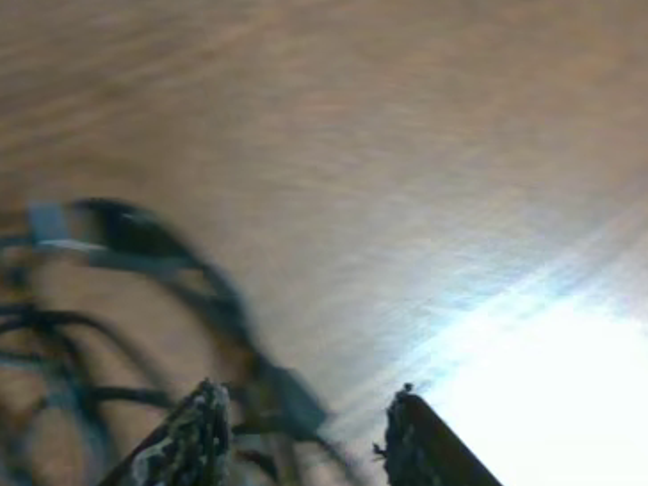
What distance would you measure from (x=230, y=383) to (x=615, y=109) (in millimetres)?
236

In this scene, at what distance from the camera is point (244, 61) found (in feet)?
0.75

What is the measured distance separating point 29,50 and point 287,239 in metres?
0.12

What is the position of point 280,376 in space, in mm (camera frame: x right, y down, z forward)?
(-17, 52, 228)

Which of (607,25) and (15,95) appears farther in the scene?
(607,25)

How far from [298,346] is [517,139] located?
0.468ft

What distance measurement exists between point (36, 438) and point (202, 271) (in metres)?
0.08

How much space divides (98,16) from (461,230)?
0.17 m

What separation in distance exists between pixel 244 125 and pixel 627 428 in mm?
236

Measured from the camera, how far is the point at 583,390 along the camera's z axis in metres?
0.28

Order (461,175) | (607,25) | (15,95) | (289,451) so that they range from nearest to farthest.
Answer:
(15,95) → (289,451) → (461,175) → (607,25)

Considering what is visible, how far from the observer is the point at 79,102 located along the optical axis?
206 millimetres

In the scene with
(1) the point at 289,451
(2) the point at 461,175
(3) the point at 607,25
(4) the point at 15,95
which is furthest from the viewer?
(3) the point at 607,25

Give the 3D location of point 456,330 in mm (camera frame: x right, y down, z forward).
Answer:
(58, 38, 257)

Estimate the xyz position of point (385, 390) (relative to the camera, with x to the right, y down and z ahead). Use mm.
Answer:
(25, 61, 243)

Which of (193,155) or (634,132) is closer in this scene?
(193,155)

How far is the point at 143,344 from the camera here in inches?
8.29

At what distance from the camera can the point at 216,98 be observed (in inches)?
8.82

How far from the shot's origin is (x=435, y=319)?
0.25 m

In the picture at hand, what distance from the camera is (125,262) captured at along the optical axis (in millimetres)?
209

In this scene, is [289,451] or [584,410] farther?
[584,410]

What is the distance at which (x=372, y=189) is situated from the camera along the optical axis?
0.807 feet

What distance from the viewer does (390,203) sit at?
0.25m
